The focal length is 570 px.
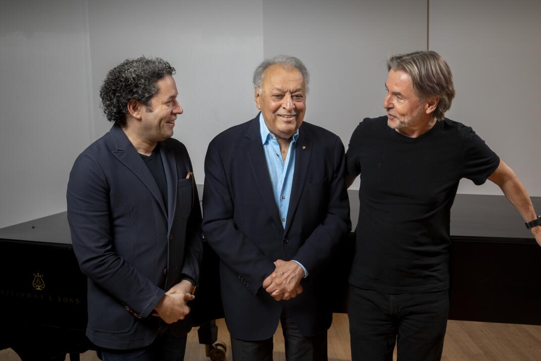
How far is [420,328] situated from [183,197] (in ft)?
2.87

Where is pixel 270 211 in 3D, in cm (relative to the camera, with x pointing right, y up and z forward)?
(0, -10, 187)

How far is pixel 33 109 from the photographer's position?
443cm

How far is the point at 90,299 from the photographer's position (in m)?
1.79

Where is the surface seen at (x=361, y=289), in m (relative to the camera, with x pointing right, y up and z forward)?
(0.30, -0.36, 1.88)

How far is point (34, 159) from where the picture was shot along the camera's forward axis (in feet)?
14.7

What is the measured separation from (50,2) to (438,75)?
12.0 ft

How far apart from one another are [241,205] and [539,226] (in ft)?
3.44

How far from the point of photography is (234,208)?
192 centimetres

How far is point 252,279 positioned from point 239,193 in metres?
0.28

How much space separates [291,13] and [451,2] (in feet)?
4.00

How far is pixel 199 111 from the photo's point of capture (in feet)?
15.3

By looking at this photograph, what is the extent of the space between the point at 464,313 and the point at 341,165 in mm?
769

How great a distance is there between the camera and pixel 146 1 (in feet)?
15.0

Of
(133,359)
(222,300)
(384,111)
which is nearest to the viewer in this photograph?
(133,359)

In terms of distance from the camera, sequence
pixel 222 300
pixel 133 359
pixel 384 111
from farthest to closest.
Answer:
pixel 384 111
pixel 222 300
pixel 133 359

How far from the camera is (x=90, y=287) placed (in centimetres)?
179

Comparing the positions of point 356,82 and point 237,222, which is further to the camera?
point 356,82

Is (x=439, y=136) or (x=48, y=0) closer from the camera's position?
(x=439, y=136)

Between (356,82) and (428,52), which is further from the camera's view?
(356,82)

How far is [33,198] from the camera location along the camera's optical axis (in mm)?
4551

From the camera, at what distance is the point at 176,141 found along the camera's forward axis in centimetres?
195

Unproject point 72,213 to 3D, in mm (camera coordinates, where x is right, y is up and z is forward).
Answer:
(-580, -97, 1695)
